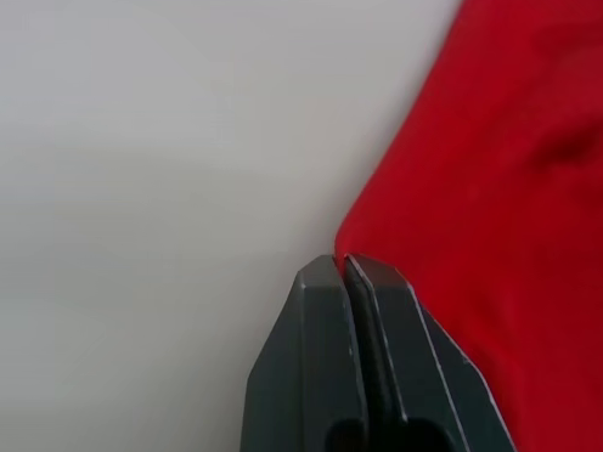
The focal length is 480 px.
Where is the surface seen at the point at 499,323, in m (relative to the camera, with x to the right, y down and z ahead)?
(0.043, 0.021, 0.105)

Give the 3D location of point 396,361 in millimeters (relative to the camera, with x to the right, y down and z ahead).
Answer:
(12, 17, 62)

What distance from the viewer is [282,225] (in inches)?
4.41

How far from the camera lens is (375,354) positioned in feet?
0.210

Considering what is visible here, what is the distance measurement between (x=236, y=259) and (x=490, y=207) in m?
0.062

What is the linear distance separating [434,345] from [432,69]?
9.6cm

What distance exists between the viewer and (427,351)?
0.064 metres

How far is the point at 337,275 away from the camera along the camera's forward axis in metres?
0.080

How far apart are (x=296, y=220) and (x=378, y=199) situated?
20 mm

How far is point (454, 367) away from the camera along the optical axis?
0.207ft

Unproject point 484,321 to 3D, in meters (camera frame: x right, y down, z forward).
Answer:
(0.040, 0.021, 0.104)

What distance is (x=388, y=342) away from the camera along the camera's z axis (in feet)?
0.209

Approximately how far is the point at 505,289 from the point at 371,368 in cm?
6.0

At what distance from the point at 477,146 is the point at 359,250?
1.67 inches

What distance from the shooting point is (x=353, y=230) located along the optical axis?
0.361 ft

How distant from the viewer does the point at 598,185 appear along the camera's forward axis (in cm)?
12.7

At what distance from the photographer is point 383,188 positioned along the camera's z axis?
0.110m
